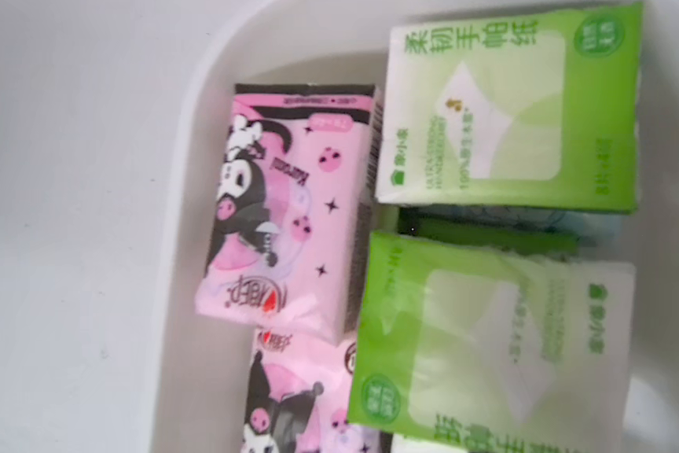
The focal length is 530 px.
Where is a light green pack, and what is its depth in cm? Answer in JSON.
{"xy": [510, 123], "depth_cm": 14.4}
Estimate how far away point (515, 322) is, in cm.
13.6
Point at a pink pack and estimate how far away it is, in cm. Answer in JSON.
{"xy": [284, 270], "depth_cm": 15.5}
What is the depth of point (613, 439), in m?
0.128
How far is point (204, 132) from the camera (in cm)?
17.0
